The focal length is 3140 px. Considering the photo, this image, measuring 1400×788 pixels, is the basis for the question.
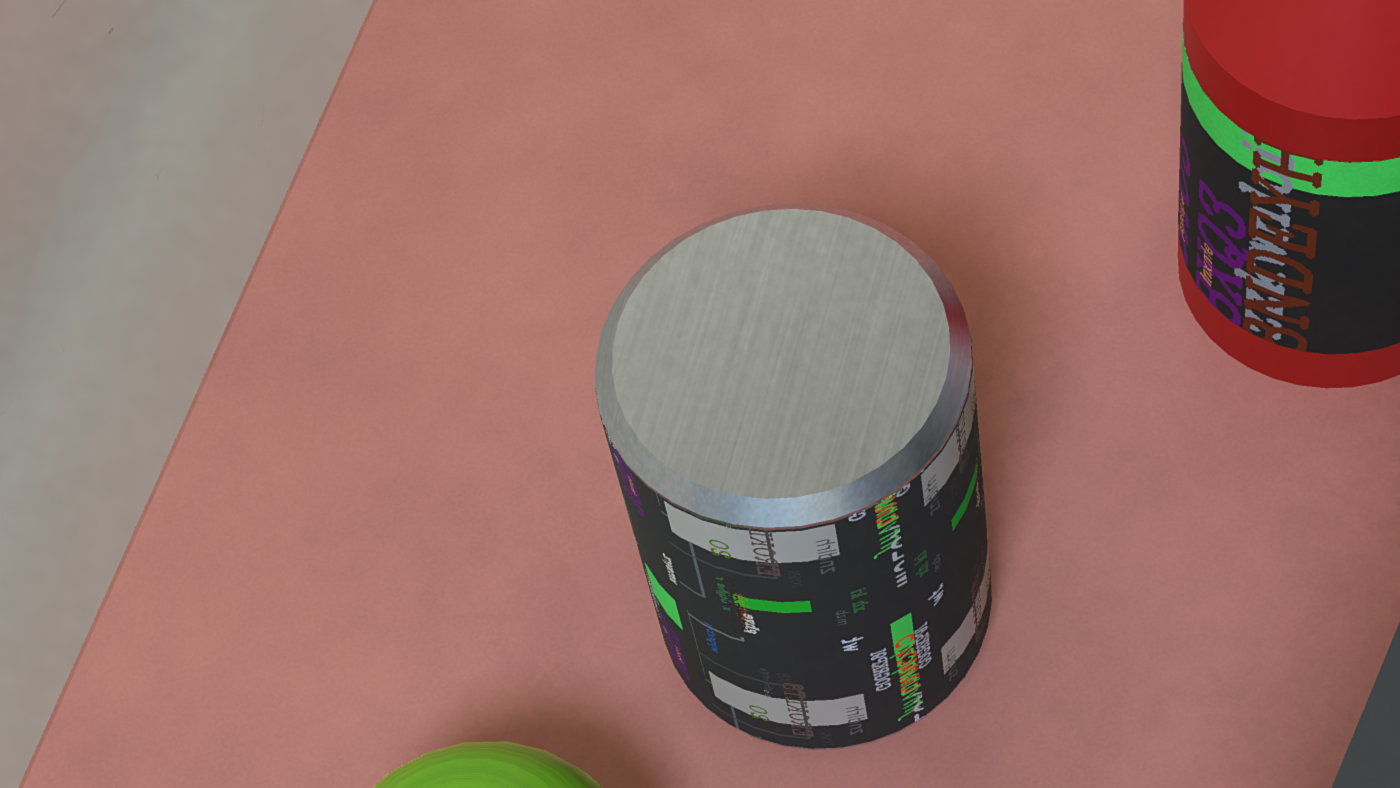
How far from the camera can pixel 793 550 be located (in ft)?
1.976

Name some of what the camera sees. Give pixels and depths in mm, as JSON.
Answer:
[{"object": "can", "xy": [802, 471], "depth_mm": 595}]

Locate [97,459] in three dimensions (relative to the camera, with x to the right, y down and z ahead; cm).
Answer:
(-15.8, 1.7, 82.5)

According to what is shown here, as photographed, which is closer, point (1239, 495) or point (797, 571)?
point (797, 571)

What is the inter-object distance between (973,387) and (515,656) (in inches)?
5.73

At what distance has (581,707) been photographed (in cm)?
69.8

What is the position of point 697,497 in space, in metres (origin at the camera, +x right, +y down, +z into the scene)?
(0.000, 0.020, 0.597)

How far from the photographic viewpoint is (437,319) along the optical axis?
0.755 metres

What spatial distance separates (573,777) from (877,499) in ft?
0.299

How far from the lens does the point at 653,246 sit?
759mm

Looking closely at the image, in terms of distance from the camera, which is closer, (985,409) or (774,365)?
(774,365)

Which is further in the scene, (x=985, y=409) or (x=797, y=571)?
(x=985, y=409)

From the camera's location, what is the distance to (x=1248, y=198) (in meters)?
0.666

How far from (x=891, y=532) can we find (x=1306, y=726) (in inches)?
4.87

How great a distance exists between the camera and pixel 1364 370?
711mm

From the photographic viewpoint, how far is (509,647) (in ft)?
2.321

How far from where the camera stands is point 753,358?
23.99 inches

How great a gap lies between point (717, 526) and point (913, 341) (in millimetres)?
53
